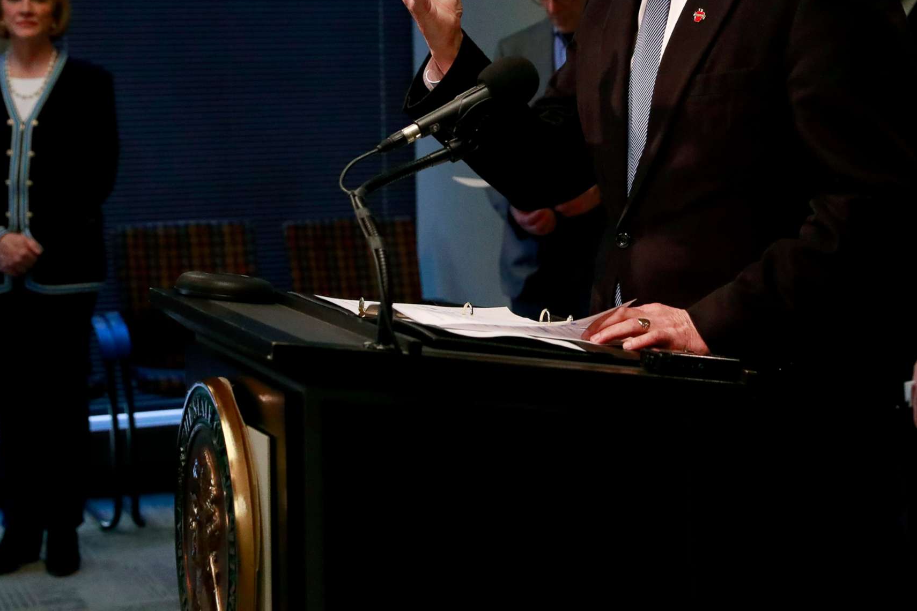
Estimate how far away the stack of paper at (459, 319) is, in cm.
159.1
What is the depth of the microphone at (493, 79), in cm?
156.4
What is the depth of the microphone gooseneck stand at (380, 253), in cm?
142.8
